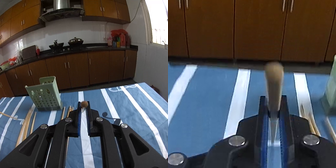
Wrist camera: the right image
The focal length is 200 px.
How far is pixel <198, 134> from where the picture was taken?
33.0 cm

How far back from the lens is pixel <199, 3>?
133.2 cm

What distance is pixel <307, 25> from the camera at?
143.4 cm

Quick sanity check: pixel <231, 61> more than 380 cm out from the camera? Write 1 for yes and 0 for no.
0

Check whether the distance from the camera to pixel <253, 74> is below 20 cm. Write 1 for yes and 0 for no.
0

